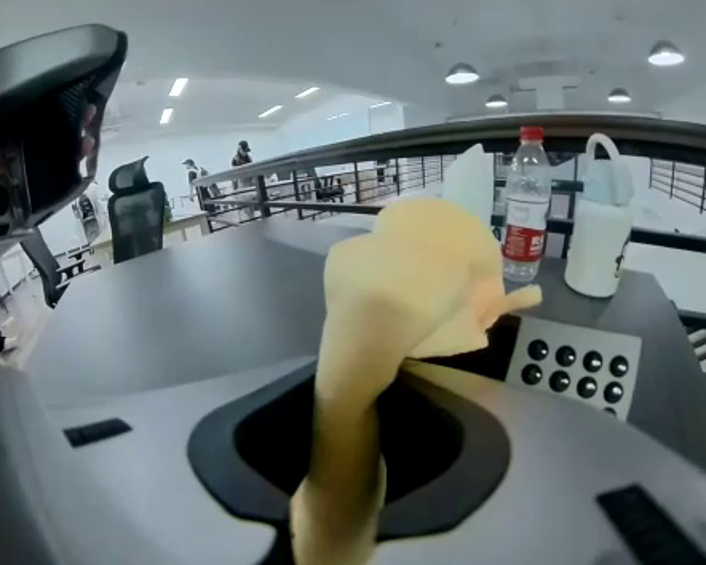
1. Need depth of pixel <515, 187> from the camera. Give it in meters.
I'd estimate 0.287m.
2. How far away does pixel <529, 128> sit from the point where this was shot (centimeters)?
Roughly 24.4cm.
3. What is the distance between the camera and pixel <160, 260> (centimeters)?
63.1cm.
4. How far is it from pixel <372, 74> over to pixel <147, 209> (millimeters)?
The distance is about 4133mm.
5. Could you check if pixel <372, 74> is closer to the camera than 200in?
yes
